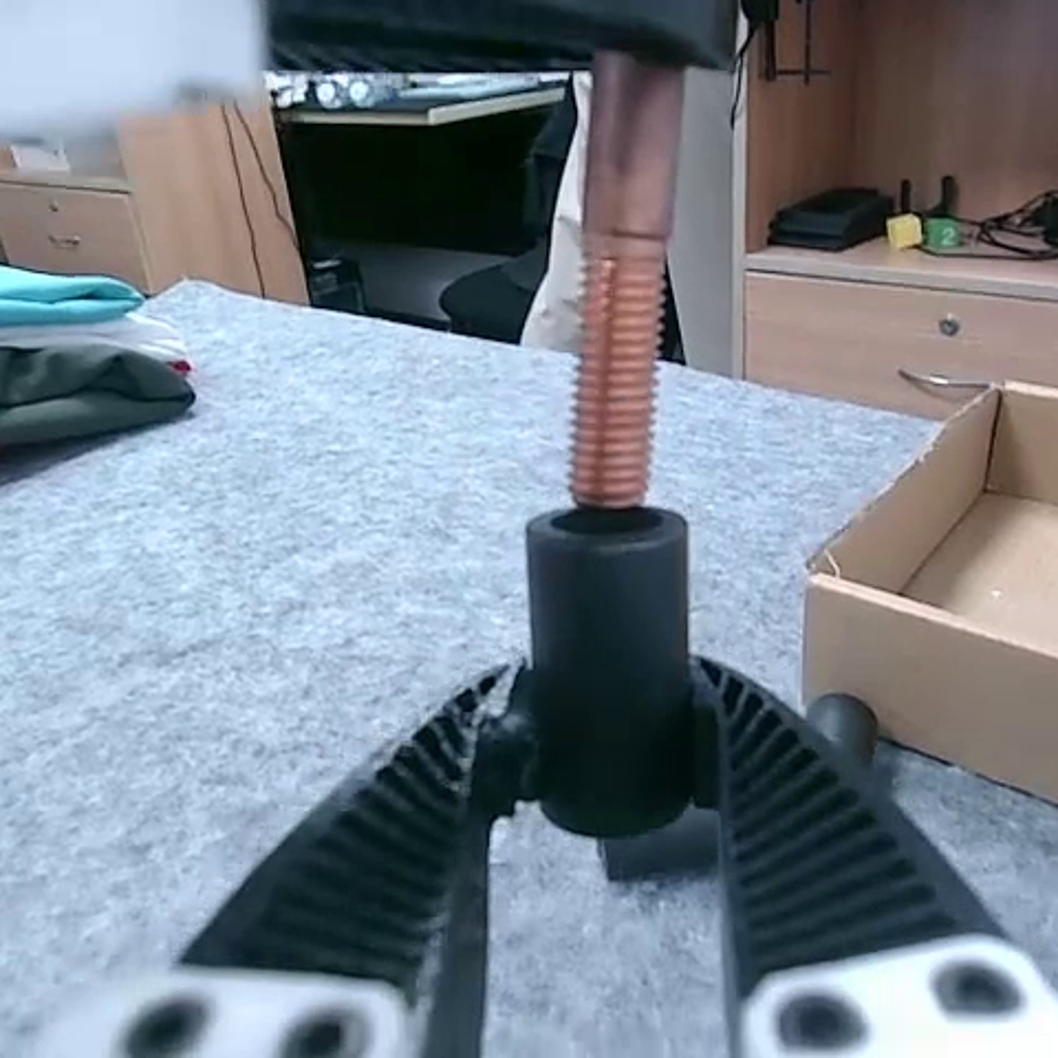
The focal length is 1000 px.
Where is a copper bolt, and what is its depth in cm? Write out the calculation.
Position in the image: (638, 98)
Edges: (607, 505), (640, 61)
Size in the image = sqrt((640 - 607)^2 + (505 - 61)^2) = 445 px
True size ≈ 4.8 cm
Depth = focal length * true size / size in the image = 1000 * 4.8 / 445 = 10.8 cm
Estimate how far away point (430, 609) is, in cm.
30.8
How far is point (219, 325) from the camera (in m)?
0.569
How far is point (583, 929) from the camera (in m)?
0.209
